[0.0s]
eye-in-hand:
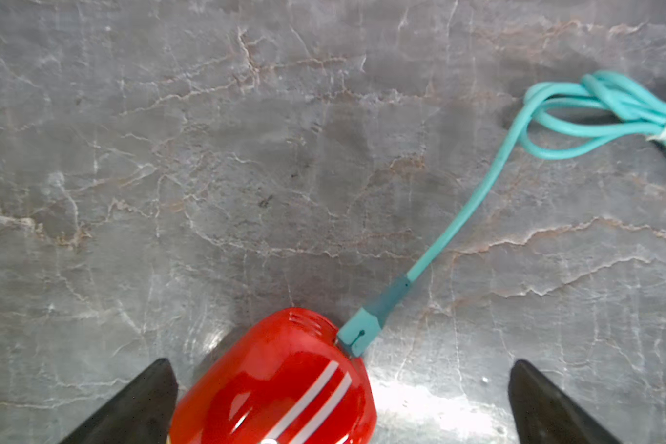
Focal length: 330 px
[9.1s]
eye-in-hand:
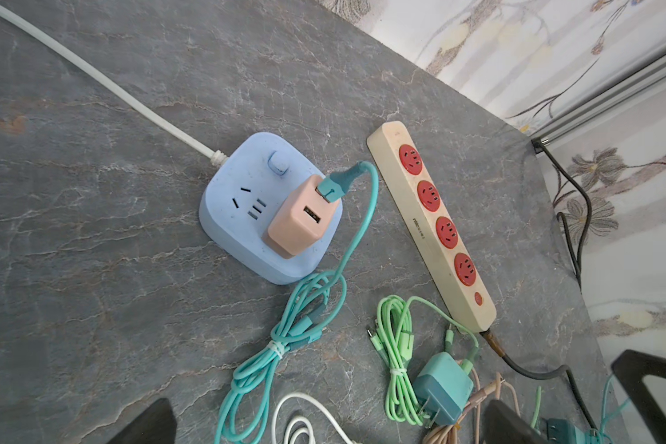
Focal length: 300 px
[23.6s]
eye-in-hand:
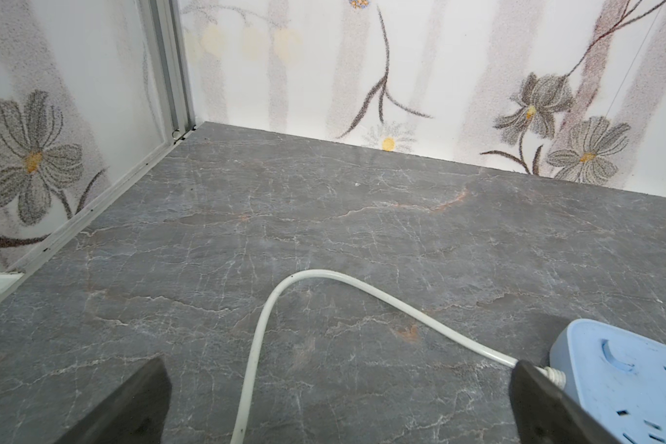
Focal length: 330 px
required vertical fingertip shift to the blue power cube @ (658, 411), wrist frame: 9.2 cm down.
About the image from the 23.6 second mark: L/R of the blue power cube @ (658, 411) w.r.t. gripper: Right.
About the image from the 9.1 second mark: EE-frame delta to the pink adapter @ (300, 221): 1.9 cm left, then 2.1 cm up, then 10.3 cm forward.
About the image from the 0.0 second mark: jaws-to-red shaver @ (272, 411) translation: 2.1 cm left, then 0.8 cm down, then 0.4 cm back.
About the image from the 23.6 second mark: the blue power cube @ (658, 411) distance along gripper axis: 4.7 cm.
